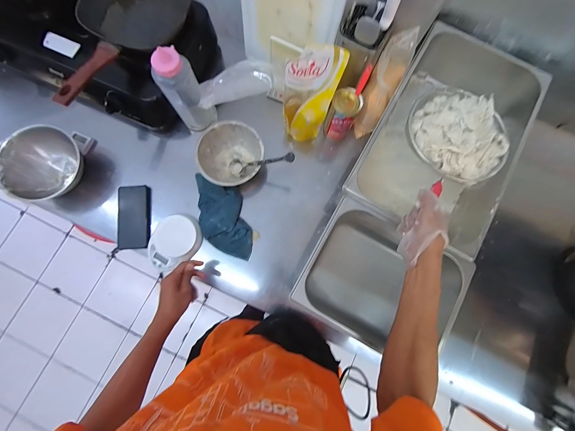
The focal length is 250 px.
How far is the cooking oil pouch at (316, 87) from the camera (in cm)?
62.8
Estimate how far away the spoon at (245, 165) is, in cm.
64.5
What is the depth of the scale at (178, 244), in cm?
66.2
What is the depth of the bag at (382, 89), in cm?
63.6
